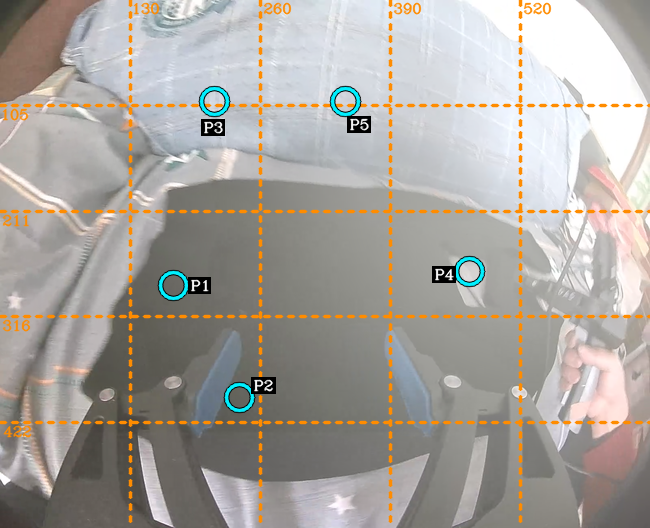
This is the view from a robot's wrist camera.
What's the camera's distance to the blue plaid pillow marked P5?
310 mm
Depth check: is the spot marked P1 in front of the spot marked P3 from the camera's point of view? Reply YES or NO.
YES
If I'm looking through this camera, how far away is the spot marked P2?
127 mm
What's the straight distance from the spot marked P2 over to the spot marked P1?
94 mm
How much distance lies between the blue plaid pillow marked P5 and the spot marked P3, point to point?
191 mm
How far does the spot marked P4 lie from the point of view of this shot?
248 mm
